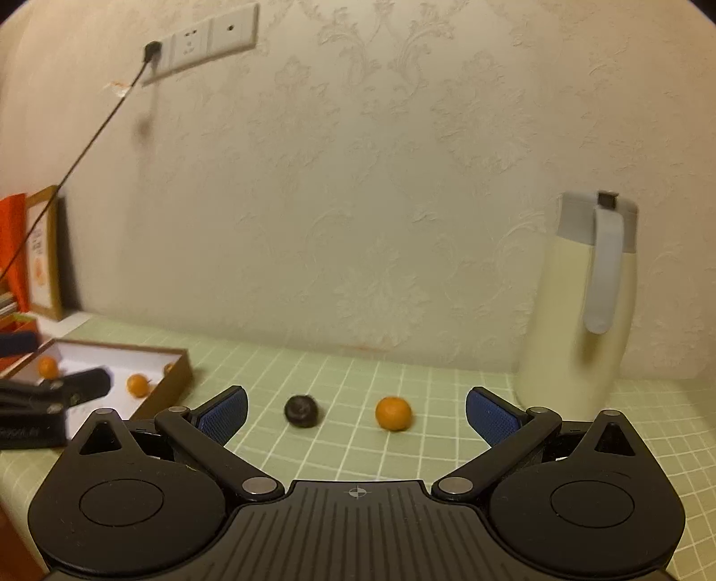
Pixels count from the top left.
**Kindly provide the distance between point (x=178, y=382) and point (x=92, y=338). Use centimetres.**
33.1cm

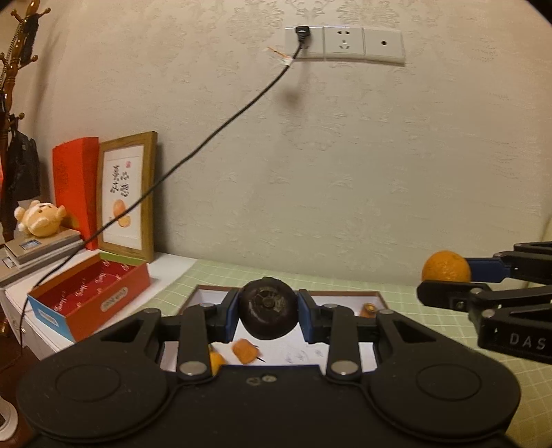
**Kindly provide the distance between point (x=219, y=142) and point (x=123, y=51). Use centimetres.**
53.0cm

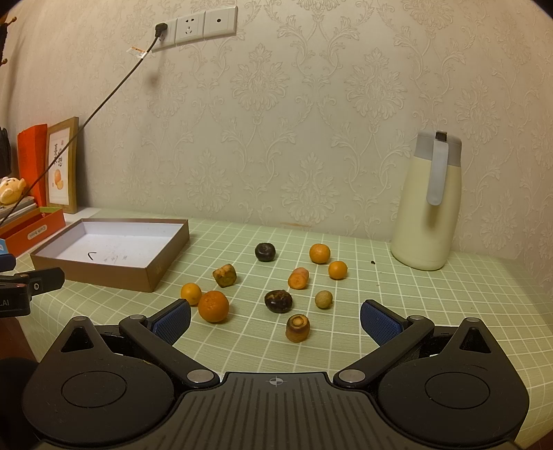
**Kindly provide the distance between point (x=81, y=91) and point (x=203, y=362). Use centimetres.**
99.9cm

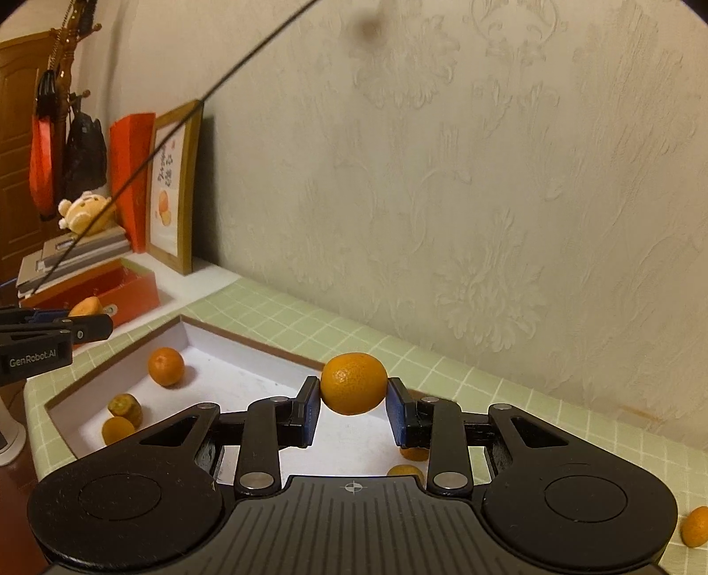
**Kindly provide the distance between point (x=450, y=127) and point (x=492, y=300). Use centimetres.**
20.0cm

